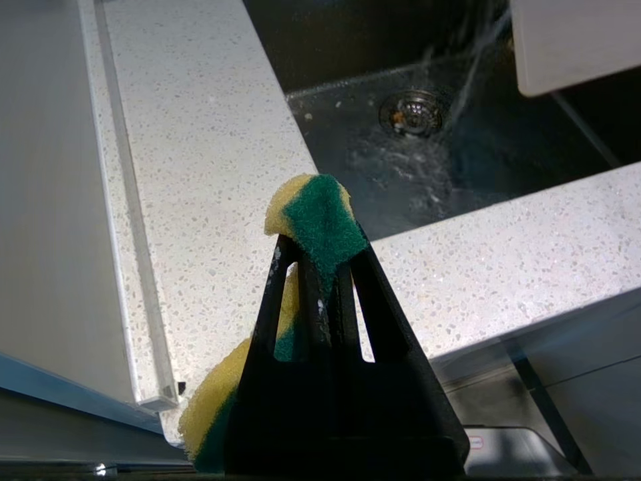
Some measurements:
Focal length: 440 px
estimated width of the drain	9.7 centimetres.
